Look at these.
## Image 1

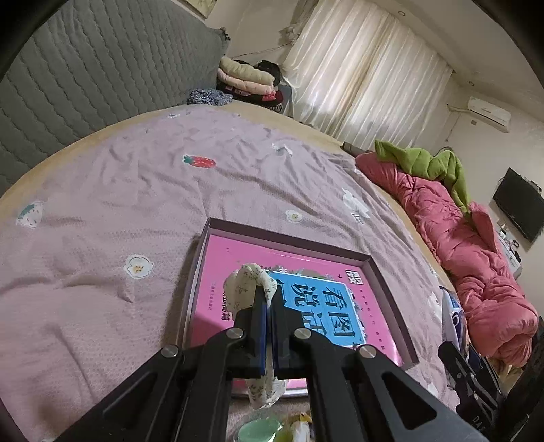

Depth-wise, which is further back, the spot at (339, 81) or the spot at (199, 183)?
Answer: the spot at (339, 81)
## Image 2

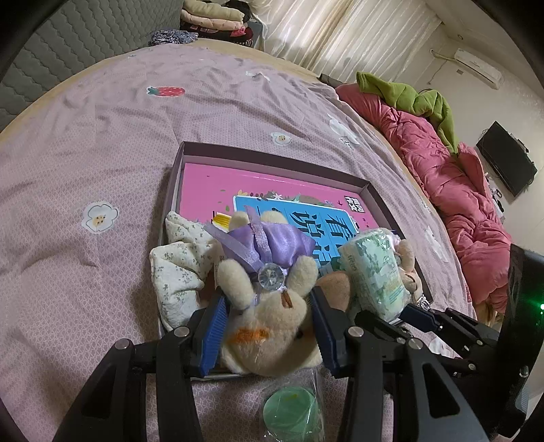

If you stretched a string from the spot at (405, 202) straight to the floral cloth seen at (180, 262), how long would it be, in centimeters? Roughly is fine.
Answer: 48 centimetres
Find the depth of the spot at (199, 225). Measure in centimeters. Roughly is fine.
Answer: 14 centimetres
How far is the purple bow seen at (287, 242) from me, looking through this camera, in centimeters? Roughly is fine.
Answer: 12 centimetres
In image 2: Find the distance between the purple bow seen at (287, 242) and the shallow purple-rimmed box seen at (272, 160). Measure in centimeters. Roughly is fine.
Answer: 17 centimetres
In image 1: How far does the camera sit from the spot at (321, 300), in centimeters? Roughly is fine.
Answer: 28 centimetres
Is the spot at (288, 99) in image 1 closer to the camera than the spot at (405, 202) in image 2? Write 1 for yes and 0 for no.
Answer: 0
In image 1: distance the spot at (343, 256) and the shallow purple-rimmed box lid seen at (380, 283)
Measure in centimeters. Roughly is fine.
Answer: 8 centimetres
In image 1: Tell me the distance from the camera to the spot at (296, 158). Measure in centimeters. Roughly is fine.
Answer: 66 centimetres
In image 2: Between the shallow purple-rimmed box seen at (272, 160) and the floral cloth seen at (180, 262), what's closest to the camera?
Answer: the floral cloth
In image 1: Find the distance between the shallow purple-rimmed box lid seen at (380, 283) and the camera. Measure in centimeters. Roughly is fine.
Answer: 32 centimetres
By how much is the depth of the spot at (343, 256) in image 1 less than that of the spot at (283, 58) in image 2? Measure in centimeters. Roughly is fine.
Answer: 140 centimetres
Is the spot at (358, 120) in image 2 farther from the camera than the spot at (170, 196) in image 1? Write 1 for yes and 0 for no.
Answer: 1
